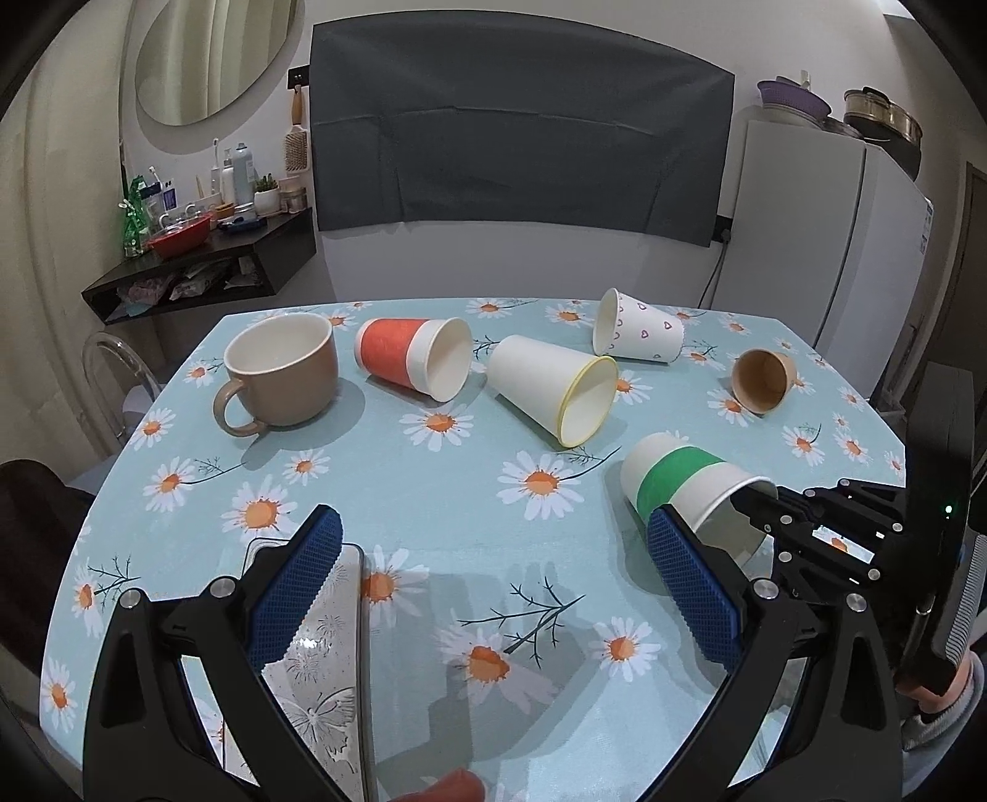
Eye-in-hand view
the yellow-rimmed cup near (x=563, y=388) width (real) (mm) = 63
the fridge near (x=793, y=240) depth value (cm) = 71.4
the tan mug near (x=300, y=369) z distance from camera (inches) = 10.2
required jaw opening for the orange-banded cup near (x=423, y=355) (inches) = 2.3
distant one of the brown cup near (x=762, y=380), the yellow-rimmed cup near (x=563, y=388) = brown cup
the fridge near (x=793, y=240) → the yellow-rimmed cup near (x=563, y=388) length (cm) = 98.2
